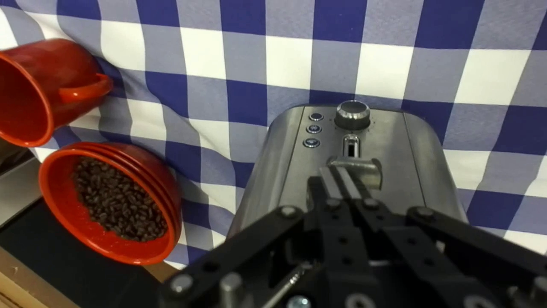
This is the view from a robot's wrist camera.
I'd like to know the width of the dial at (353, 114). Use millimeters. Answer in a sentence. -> To grasp the dial at (353, 114), the gripper must open about 24 millimeters.
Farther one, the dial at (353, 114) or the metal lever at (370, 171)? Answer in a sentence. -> From the camera's viewpoint, the farther of the dial at (353, 114) and the metal lever at (370, 171) is the dial.
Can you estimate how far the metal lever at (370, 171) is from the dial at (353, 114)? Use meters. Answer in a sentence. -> The 3D distance between the dial at (353, 114) and the metal lever at (370, 171) comes to 0.062 meters.
